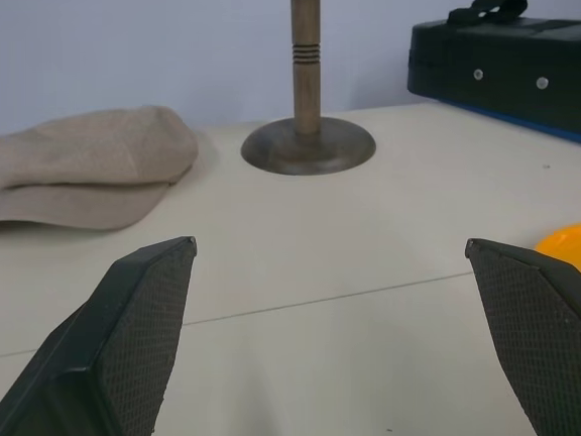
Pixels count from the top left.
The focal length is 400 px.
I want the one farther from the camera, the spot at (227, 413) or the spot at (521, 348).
The spot at (227, 413)
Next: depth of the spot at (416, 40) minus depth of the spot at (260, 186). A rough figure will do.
~8 inches
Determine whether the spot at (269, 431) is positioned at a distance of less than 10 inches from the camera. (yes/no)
Yes
